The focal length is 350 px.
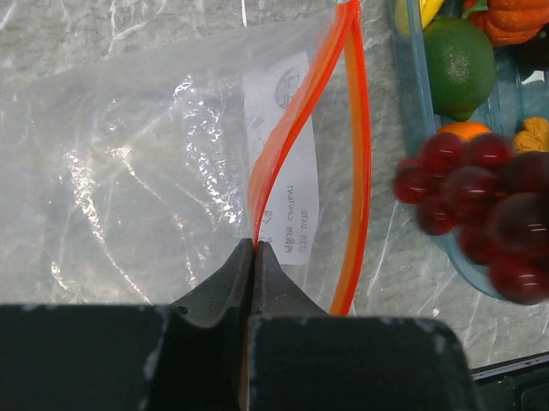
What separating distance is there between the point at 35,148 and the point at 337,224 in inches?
10.53

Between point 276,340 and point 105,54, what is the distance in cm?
31.7

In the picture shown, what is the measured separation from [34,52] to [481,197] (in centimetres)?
32.5

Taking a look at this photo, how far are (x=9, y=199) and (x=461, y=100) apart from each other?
0.38 m

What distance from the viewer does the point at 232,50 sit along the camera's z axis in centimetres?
30.2

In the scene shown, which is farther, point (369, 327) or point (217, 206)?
point (217, 206)

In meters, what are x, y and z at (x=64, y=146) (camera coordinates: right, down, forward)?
(-0.172, -0.049, 0.279)

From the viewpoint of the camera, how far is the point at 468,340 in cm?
37.4

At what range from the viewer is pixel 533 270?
0.359 ft

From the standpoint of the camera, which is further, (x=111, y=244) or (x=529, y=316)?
(x=529, y=316)

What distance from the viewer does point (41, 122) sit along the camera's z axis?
275mm

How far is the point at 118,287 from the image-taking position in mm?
296

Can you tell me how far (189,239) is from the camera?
305mm

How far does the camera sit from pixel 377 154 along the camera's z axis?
33.7 centimetres

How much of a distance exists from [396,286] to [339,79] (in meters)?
0.21

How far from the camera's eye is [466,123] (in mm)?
298

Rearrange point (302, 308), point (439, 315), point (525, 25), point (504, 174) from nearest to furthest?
1. point (302, 308)
2. point (504, 174)
3. point (525, 25)
4. point (439, 315)

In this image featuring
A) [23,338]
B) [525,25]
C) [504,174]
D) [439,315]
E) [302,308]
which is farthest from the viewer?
[439,315]

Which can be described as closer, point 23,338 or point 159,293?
point 23,338

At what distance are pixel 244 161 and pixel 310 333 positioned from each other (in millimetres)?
286

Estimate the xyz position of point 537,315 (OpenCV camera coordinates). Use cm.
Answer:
(29.9, 12.4, 39.1)

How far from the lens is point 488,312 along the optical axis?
0.38 meters

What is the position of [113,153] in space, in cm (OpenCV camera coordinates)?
(-13.5, -4.4, 28.8)
